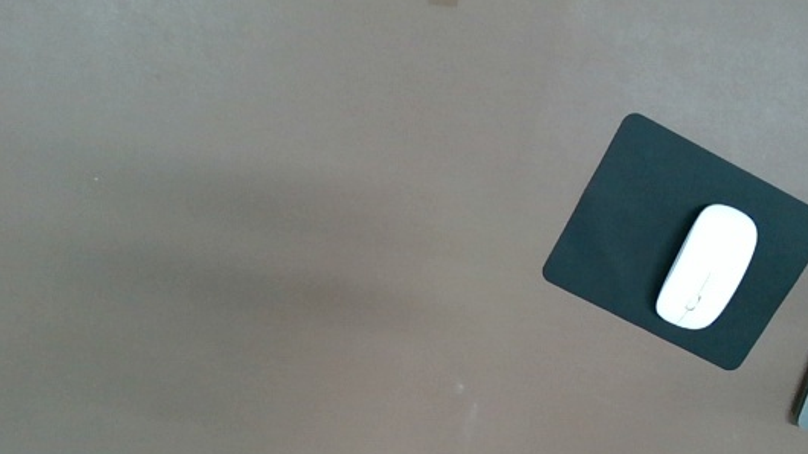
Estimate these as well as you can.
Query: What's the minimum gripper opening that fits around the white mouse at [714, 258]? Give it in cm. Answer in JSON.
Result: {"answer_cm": 5.9}
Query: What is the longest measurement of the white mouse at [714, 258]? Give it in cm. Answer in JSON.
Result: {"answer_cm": 10.9}
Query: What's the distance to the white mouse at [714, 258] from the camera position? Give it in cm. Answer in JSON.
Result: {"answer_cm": 49.8}
